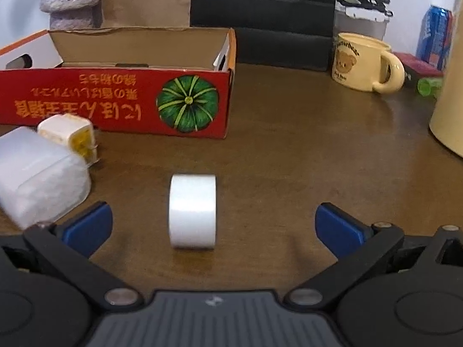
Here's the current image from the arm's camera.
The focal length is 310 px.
Query: To centre the bear mug, which direction would be productive to pan, right or left? Answer in JSON.
Result: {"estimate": "right"}
Query: Suppose the bear mug moved straight down the image without any sideways drift. Would it end up in the right half of the frame? Answer in JSON.
Result: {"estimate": "yes"}
Query: First claim: the bear mug is closer to the camera than the white tape roll. Second claim: the white tape roll is closer to the camera than the bear mug. Which should be accepted, the first claim or the second claim? Answer in JSON.
Result: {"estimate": "the second claim"}
Query: Leaving out the nearer of the bear mug and the white tape roll to the camera, is the bear mug the one left? Answer in JSON.
Result: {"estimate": "yes"}
